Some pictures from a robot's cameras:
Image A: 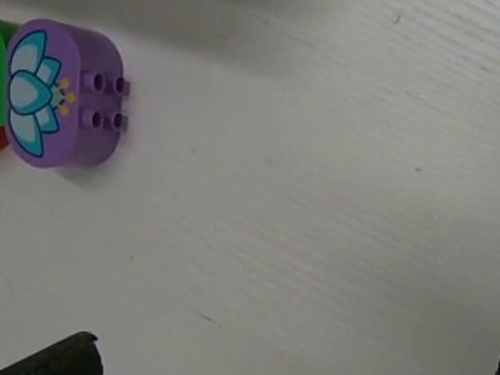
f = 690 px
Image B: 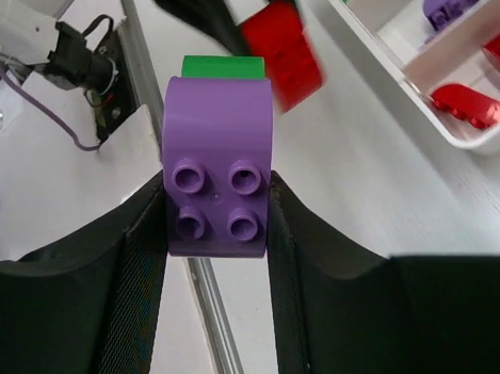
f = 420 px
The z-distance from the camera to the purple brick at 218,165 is 12cm.
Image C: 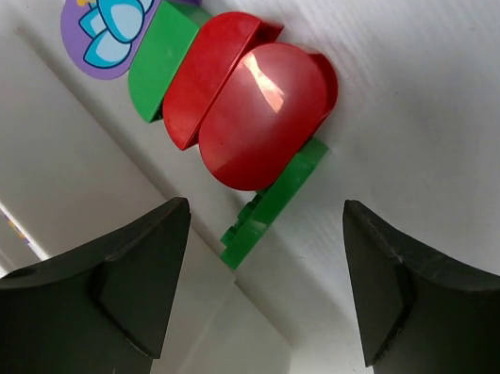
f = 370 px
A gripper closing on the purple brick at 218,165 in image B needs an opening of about 3cm.
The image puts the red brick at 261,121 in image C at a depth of 14cm.
